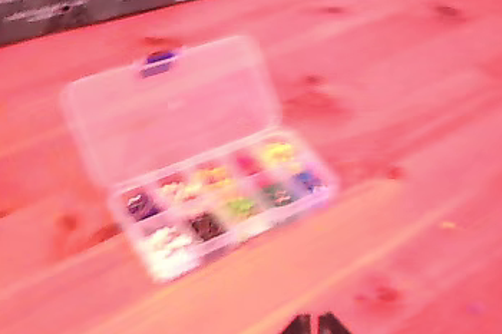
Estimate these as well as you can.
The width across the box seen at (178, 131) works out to 129 millimeters.
